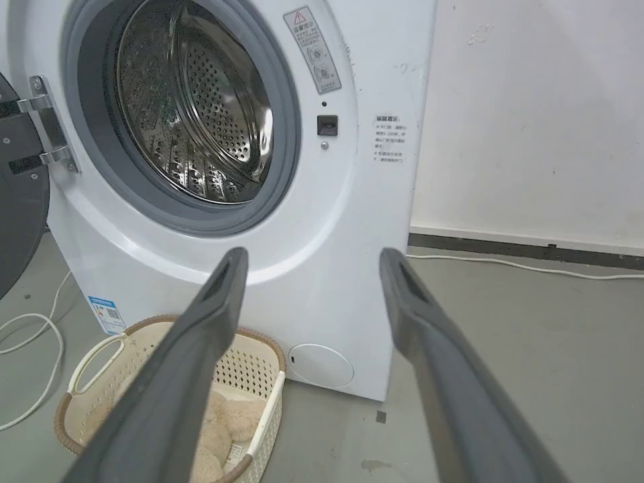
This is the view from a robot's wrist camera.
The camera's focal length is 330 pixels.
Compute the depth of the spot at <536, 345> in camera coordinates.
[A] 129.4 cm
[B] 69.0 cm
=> [B]
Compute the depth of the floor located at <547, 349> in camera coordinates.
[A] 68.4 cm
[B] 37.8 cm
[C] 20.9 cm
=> [A]
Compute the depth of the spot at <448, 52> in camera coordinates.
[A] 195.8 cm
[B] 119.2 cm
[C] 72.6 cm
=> [C]
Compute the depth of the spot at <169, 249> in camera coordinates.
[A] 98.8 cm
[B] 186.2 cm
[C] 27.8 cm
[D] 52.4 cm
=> [D]
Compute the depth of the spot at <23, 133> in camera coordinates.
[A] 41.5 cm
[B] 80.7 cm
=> [A]
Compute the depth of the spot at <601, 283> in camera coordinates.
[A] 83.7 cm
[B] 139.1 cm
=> [A]
